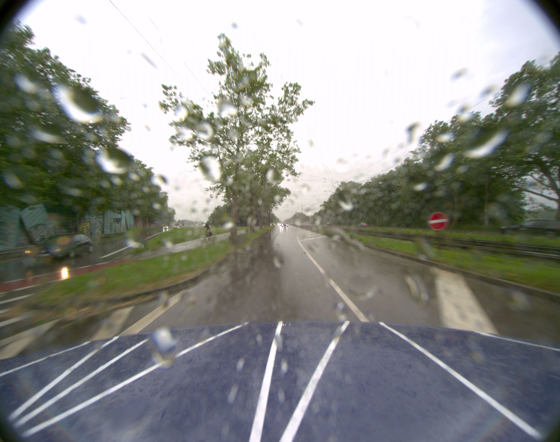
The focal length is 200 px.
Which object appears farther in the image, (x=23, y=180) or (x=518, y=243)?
(x=23, y=180)

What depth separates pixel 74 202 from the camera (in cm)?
1991

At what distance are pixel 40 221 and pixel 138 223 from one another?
38853 millimetres

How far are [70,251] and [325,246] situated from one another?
1533 cm

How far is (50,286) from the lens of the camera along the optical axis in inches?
246

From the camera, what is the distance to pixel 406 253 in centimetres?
806

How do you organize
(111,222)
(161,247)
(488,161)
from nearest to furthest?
(161,247) → (488,161) → (111,222)

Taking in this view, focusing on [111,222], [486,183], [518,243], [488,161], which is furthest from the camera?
[111,222]

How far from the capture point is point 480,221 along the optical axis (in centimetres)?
3287

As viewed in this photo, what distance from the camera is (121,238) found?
3209 centimetres

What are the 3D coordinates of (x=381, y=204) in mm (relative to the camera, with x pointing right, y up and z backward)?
(28265, 5290, -55131)

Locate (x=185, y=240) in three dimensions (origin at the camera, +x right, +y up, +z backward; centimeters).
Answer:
(-1059, -187, -2176)

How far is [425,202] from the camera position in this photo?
4058 cm

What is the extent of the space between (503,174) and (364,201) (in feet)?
139

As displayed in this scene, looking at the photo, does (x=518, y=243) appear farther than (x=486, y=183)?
No

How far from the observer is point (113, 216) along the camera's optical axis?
33.7 metres

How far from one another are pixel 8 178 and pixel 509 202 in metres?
51.6

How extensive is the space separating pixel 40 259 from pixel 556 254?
2546 cm

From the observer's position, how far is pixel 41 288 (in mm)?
6165

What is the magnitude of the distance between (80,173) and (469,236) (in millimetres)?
33776

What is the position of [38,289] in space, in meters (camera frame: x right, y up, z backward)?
(-7.46, -2.04, -6.05)

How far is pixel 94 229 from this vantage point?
26629 millimetres

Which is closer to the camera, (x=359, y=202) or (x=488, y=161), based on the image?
(x=488, y=161)
